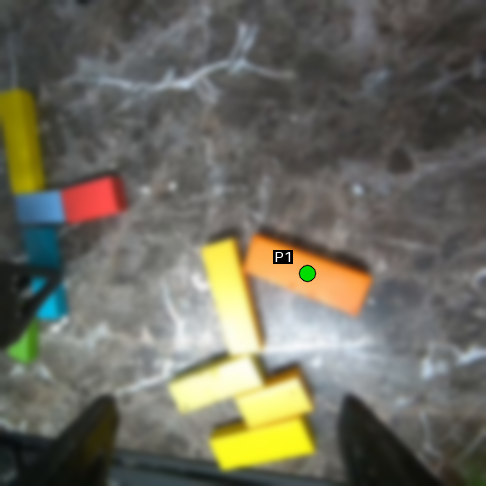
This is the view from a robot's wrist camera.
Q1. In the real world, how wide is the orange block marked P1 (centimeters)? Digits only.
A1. 2.9

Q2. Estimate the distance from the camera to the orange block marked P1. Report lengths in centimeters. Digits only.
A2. 20.0

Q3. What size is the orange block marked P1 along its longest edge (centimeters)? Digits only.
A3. 8.8

